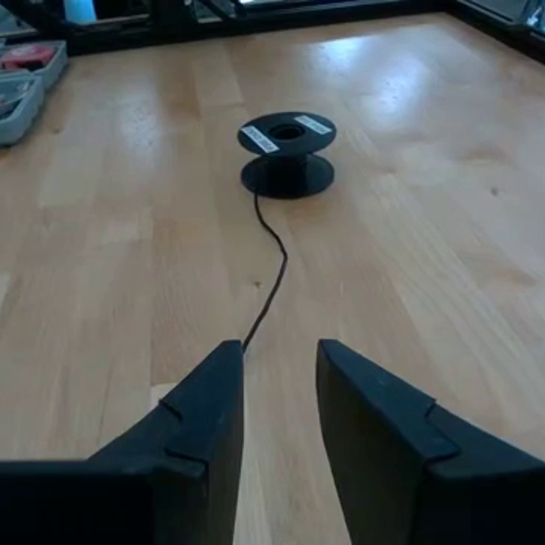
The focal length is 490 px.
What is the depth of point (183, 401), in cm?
7.3
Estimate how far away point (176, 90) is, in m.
0.518
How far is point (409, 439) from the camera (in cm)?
6.3
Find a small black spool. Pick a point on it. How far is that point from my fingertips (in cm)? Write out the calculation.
Where the fingertips would meet: pixel (281, 357), depth: about 10.9 cm
Small black spool: pixel (286, 174), depth: about 36.0 cm
Forward = object depth - fingertip depth = 36.0 - 10.9 = 25.1 cm
Right of the fingertips: about 2.8 cm
Down from the fingertips: about -9.1 cm
Distance = sqrt(forward^2 + right^2 + down^2) = sqrt(25.1^2 + 2.8^2 + (-9.1)^2) = 26.8 cm
